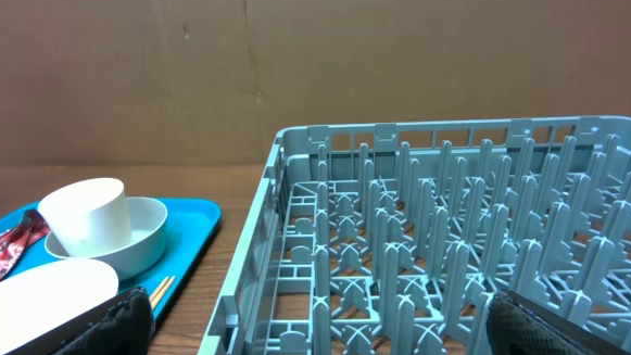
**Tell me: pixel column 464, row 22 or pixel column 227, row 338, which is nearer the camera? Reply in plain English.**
Pixel column 227, row 338 is the nearer one.

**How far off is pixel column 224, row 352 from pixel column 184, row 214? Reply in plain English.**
Estimated: 33.1 centimeters.

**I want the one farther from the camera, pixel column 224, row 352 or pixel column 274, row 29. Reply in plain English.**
It's pixel column 274, row 29.

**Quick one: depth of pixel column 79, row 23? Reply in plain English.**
About 56.7 centimeters from the camera.

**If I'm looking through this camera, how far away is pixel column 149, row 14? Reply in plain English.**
The depth is 55.1 centimeters.

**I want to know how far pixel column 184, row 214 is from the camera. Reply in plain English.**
Approximately 49.2 centimeters.

